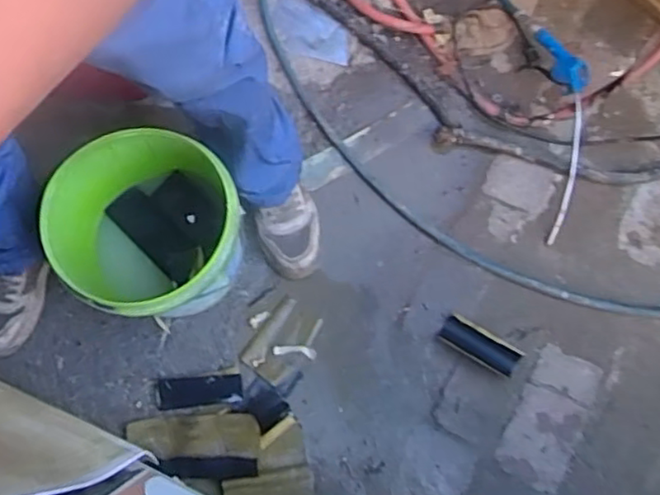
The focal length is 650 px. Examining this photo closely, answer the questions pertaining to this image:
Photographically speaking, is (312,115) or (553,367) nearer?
(553,367)

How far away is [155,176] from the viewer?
1058 mm

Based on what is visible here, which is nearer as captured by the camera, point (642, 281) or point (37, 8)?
point (37, 8)

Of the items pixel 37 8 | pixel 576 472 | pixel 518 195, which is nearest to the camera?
pixel 37 8

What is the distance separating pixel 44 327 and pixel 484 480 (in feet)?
2.48

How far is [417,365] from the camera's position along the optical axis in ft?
3.50

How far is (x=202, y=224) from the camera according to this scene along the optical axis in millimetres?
1000

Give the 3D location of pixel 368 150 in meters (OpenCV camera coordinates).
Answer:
(0.070, -0.177, 1.180)

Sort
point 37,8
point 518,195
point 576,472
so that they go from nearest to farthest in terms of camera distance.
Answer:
point 37,8
point 576,472
point 518,195

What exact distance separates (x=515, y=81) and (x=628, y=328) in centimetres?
48.4

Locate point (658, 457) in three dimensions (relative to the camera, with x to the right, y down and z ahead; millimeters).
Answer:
(518, 331, 1017)

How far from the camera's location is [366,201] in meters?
1.16

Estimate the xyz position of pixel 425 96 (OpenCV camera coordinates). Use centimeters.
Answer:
(17.6, -27.8, 119.5)

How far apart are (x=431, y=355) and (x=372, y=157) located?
371 mm

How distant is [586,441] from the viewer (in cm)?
102.8

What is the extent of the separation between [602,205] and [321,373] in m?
0.57

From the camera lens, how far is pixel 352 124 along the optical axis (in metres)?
1.19

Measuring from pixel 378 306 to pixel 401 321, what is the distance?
0.05 metres

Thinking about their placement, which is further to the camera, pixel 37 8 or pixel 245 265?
pixel 245 265

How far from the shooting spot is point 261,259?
1.13 meters

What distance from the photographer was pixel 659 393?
1043mm

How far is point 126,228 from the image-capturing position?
1043 mm

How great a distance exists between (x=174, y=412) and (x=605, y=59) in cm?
97.7
